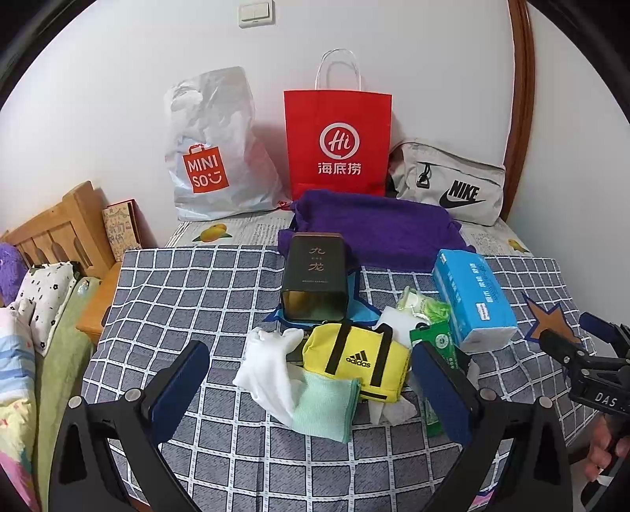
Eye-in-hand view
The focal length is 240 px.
<question>Quick check: how far is the spot at pixel (428,446) from the grey Nike bag seen at (449,185)? Answer in a sentence.</question>
<answer>The spot at pixel (428,446) and the grey Nike bag seen at (449,185) sit about 53.4 cm from each other.</answer>
<question>depth from camera for the grey Nike bag seen at (449,185)
Answer in a sentence.</question>
<answer>In camera coordinates, the grey Nike bag seen at (449,185) has a depth of 48.2 cm.</answer>
<question>Is it the case that the black tin seen at (315,275) is closer to the camera than the red paper bag seen at (339,141)? Yes or no?</question>
<answer>Yes</answer>
<question>Can you tell if the Miniso plastic bag seen at (213,157) is closer to the camera than the purple towel seen at (374,232)? Yes or no?</question>
<answer>Yes</answer>
<question>How far into the scene is the mint-green cloth seen at (327,410), counting from the camera? Answer in a sentence.</question>
<answer>In camera coordinates, the mint-green cloth seen at (327,410) has a depth of 20.8 cm.</answer>
<question>Which is the more faraway one, the white glove seen at (264,366) or the checked cloth seen at (205,283)? Answer in a sentence.</question>
<answer>In terms of distance to the camera, between the white glove seen at (264,366) and the checked cloth seen at (205,283) the larger belongs to the checked cloth.</answer>
<question>Find the depth of the spot at pixel (193,94). Answer in a sentence.</question>
<answer>From where the picture was taken, the spot at pixel (193,94) is about 30.1 cm away.</answer>
<question>Range to the spot at pixel (339,324)? Answer in a sentence.</question>
<answer>The spot at pixel (339,324) appears at a camera distance of 26.2 cm.</answer>
